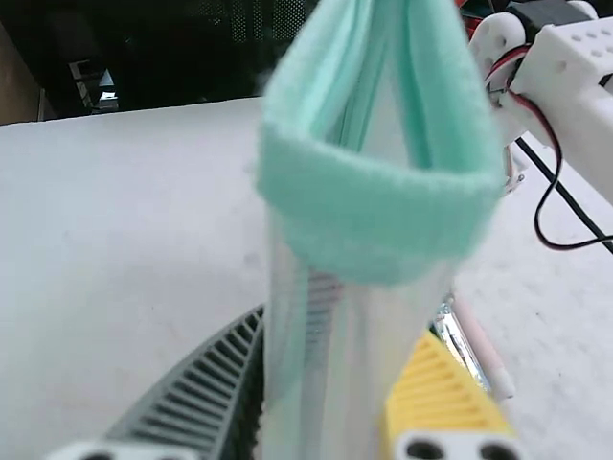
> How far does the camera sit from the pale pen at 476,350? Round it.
Roughly 26 centimeters
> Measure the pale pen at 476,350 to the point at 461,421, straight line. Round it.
Roughly 20 centimeters
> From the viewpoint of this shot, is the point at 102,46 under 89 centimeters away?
Yes
